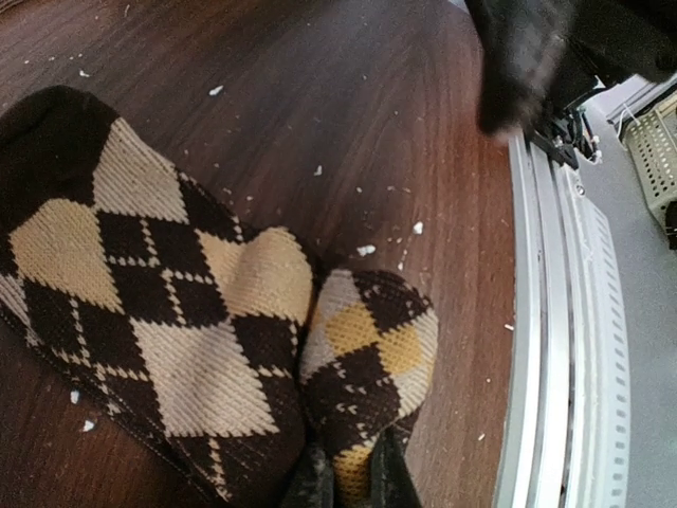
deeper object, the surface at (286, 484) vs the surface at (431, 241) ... The surface at (431, 241).
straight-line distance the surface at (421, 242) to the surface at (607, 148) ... 16.4 in.
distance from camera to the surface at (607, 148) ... 15.0 in.
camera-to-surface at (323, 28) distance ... 8.0 in.
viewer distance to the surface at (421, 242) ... 6.3 in.
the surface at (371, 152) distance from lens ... 6.7 in.
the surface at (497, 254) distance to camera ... 7.1 in.
